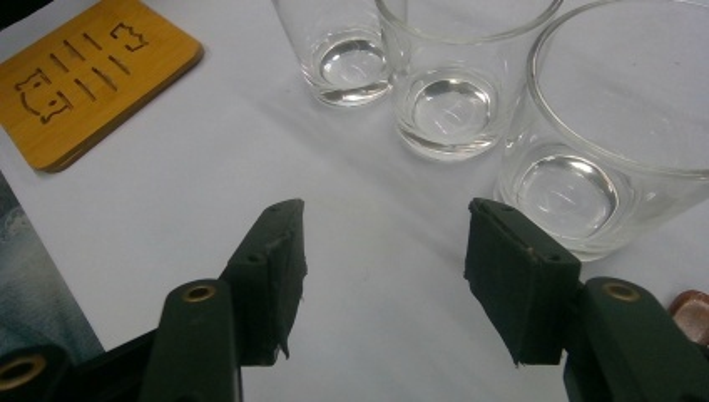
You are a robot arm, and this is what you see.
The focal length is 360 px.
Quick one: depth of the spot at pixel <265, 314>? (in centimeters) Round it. 7 centimeters
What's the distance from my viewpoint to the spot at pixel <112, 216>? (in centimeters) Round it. 22 centimeters
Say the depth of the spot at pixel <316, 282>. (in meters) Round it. 0.18 meters
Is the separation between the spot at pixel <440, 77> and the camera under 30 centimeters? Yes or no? yes
